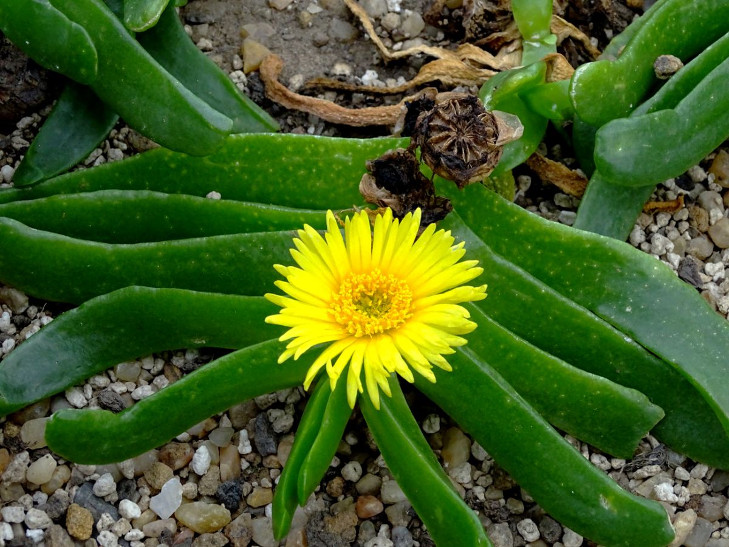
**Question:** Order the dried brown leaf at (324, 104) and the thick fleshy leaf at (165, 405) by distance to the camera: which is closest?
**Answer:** The thick fleshy leaf is closer.

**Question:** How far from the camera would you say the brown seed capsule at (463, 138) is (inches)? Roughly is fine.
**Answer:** The depth is 11 inches.

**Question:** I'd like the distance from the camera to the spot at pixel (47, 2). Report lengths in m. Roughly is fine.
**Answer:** Around 0.27 metres.

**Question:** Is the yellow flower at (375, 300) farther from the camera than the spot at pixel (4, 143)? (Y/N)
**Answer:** N

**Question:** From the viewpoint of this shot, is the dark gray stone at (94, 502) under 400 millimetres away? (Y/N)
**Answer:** Y

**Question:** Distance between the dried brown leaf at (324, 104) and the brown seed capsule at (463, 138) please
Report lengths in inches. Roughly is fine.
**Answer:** roughly 2 inches

